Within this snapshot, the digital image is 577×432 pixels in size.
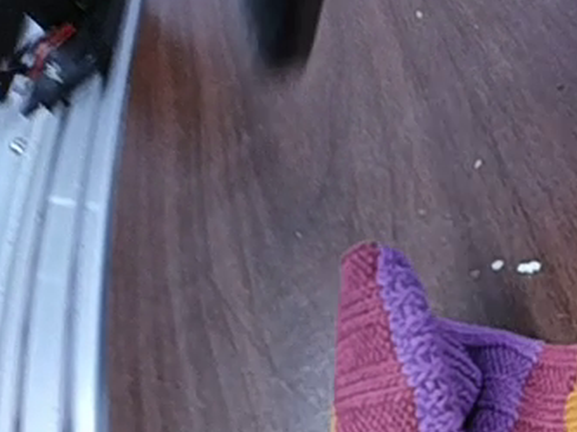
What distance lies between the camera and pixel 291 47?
63mm

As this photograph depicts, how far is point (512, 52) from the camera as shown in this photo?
14.8 centimetres

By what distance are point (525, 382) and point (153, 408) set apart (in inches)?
4.01

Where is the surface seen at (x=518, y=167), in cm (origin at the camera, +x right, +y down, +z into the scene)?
(5.3, -1.1, 12.8)

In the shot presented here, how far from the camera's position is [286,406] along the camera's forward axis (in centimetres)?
13.0

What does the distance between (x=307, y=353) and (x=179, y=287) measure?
55mm

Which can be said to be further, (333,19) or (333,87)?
(333,19)

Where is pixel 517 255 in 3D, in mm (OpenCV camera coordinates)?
(48, 8, 117)

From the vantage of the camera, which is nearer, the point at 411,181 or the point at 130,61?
the point at 411,181

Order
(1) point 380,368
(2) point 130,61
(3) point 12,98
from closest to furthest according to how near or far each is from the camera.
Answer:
1. (1) point 380,368
2. (2) point 130,61
3. (3) point 12,98

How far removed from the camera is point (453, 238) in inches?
5.06

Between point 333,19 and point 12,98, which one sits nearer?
point 333,19

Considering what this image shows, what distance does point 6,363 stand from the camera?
0.208 meters

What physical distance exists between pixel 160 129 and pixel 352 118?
9.4 centimetres

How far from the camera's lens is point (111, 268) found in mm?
200

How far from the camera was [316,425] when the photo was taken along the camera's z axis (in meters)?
0.123

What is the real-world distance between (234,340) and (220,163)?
0.219 ft

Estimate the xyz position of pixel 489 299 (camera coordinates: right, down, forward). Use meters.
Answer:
(0.041, 0.017, 0.116)

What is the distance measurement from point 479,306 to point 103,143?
19.3 centimetres

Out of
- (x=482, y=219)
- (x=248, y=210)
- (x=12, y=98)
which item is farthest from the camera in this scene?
(x=12, y=98)

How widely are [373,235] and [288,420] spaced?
0.160ft

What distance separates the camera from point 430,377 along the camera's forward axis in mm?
86

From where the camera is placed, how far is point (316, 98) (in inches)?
7.24
